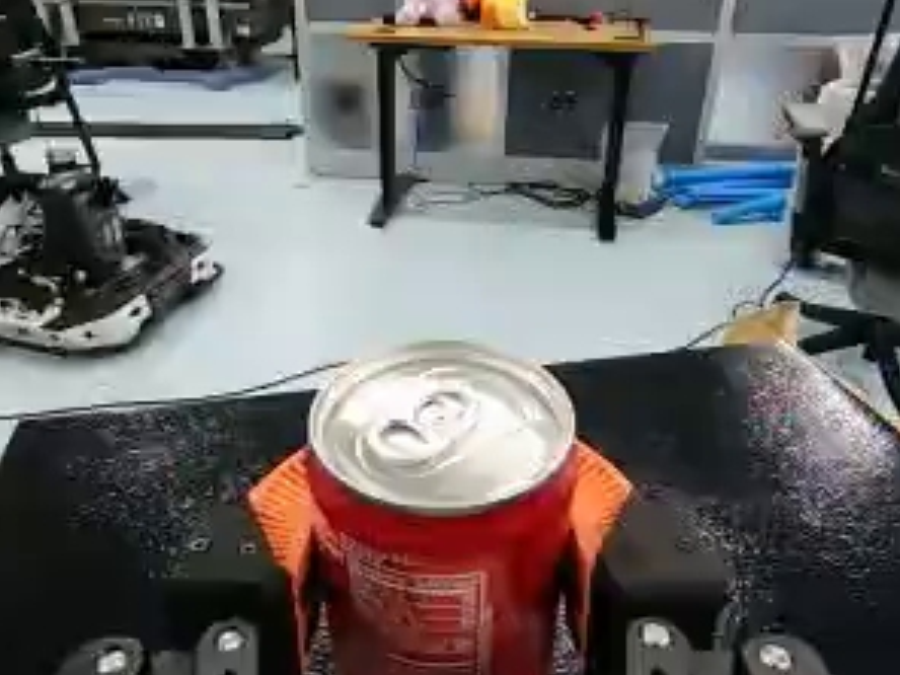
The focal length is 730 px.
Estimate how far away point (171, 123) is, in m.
4.055
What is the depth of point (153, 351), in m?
1.982
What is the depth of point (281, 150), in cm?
365.9
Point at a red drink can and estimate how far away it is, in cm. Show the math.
Pixel: (439, 445)
Endpoints: (323, 570), (554, 570)
Apparent span = 554 - 323 = 231 px
Real span ~ 4.8 cm
Distance = focal length * real span / apparent span = 730 * 4.8 / 231 = 15.2 cm
